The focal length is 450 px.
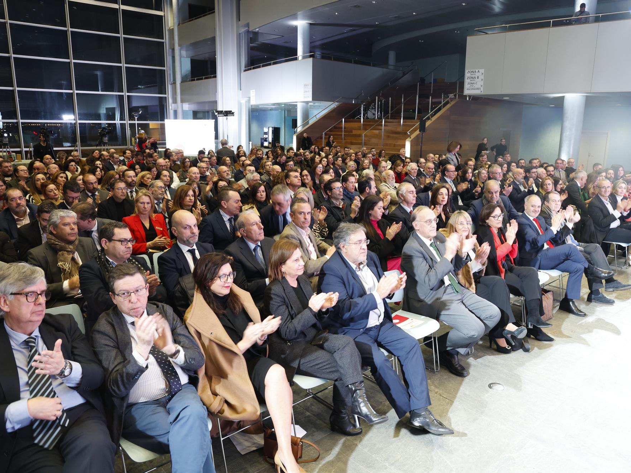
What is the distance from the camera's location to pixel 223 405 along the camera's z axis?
2.42m

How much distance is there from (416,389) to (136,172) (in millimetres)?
7341

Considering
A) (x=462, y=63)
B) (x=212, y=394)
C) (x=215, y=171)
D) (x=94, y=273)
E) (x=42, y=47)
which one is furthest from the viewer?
(x=462, y=63)

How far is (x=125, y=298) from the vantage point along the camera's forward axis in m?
2.25

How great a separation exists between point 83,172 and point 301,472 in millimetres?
7010

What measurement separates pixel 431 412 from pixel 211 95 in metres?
18.7

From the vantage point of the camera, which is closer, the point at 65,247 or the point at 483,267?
the point at 65,247

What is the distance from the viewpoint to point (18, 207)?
468 centimetres

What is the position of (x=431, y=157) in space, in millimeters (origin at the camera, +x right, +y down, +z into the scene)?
(2568, -1757, 9897)

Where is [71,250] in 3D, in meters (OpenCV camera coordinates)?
(-1.81, 0.11, 3.42)

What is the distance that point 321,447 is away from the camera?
108 inches

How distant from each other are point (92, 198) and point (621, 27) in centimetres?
1087

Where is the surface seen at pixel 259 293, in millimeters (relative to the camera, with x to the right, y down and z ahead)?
(-440, 447, 3565)

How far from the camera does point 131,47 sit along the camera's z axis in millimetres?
18902

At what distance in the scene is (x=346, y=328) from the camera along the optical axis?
10.1 ft

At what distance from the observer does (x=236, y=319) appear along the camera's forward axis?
268 centimetres

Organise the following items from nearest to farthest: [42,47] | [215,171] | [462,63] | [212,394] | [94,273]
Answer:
1. [212,394]
2. [94,273]
3. [215,171]
4. [42,47]
5. [462,63]

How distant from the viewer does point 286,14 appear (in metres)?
15.3

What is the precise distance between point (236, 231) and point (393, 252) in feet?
5.83

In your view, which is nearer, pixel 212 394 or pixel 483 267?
pixel 212 394

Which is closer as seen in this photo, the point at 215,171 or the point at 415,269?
the point at 415,269

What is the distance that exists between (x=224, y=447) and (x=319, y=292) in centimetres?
115

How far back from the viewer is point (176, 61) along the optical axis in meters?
20.9
